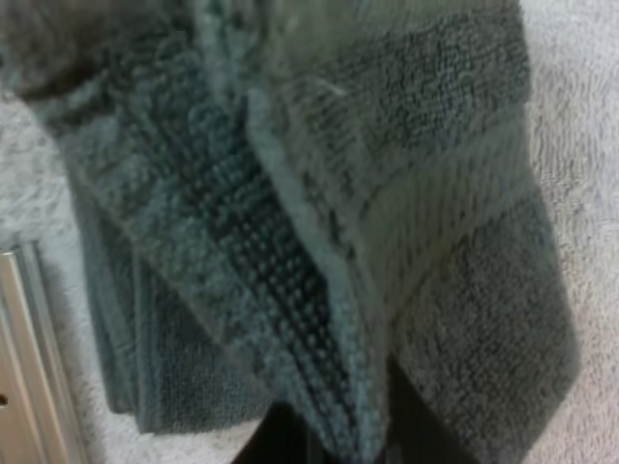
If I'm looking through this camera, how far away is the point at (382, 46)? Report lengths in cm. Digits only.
12.8
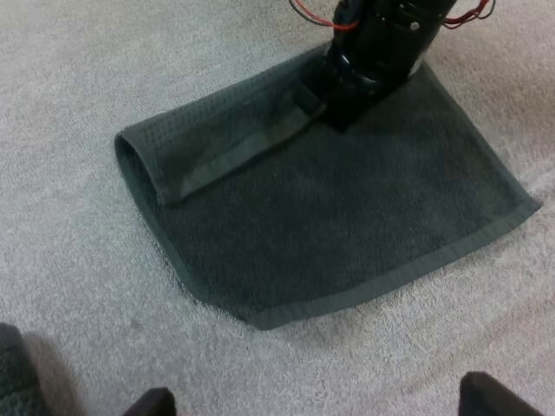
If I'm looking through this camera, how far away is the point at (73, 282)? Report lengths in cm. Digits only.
37.0
